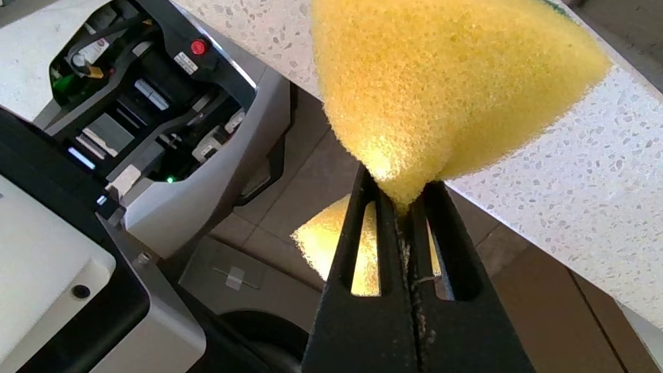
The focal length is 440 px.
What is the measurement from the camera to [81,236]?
0.323 metres

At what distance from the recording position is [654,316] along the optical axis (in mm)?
282

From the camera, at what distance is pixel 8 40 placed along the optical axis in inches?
41.13

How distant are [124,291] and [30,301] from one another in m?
0.086

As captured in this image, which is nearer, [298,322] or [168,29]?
[168,29]

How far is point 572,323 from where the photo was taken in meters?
1.007

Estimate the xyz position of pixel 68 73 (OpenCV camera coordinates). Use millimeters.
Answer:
(-643, -279, 1097)

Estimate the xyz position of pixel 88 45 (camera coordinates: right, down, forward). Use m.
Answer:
(-0.566, -0.330, 1.042)

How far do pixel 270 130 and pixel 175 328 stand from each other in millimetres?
792

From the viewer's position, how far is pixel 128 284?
33.5 cm

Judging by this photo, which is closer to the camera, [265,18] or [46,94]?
[265,18]

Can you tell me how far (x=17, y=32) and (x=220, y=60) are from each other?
476mm

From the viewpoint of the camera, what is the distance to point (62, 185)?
15.03 inches

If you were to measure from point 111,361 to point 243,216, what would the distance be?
4.025 ft

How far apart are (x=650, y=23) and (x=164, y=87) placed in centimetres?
100.0

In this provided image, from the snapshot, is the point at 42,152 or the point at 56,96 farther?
the point at 56,96

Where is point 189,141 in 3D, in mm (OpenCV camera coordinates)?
(-372, -119, 1169)

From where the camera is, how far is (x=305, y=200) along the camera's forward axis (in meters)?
1.531

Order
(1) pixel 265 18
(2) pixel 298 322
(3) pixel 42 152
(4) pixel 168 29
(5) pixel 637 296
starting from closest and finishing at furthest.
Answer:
(1) pixel 265 18
(5) pixel 637 296
(3) pixel 42 152
(4) pixel 168 29
(2) pixel 298 322

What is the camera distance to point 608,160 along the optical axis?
0.739ft

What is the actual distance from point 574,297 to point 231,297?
103.0cm

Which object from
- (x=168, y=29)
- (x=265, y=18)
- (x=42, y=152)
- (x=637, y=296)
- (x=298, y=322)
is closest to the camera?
(x=265, y=18)

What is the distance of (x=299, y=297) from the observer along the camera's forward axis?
1.570 meters
